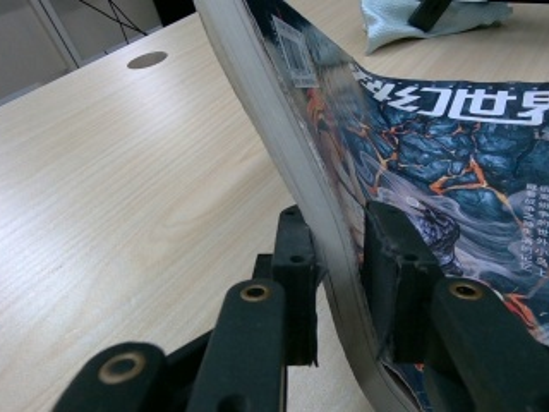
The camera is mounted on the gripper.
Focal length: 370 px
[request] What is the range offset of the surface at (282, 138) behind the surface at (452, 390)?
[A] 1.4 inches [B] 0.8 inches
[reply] B
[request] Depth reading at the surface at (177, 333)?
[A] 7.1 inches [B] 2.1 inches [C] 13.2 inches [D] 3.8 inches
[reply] A
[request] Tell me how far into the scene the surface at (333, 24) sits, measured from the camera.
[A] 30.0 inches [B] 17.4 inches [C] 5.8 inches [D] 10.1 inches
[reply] B
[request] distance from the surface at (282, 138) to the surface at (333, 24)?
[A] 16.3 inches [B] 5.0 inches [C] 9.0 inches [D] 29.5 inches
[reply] A
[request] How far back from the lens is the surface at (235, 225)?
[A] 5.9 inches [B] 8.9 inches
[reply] B
